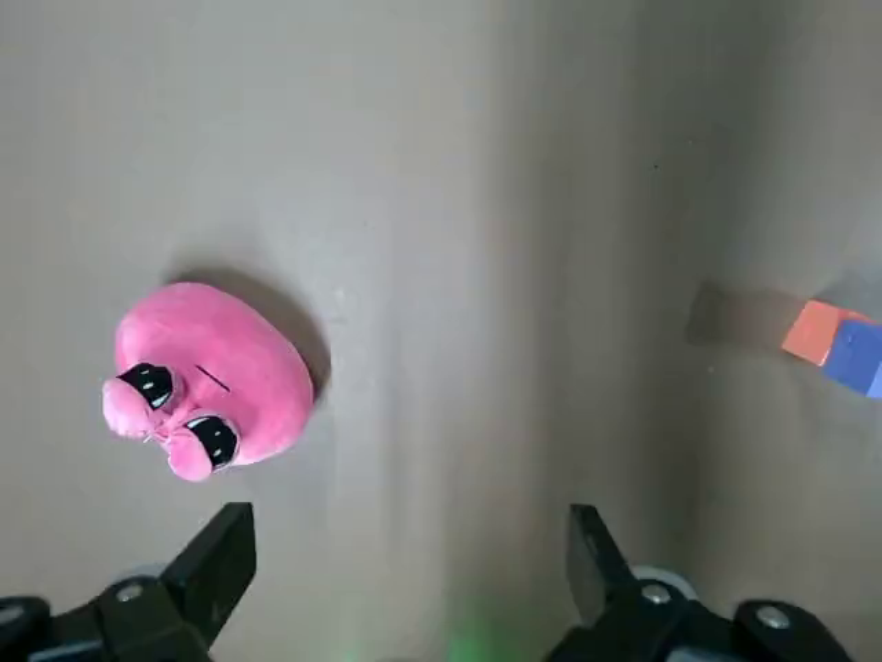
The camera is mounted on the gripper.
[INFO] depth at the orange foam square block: 0.561 meters
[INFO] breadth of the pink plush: 0.192 meters
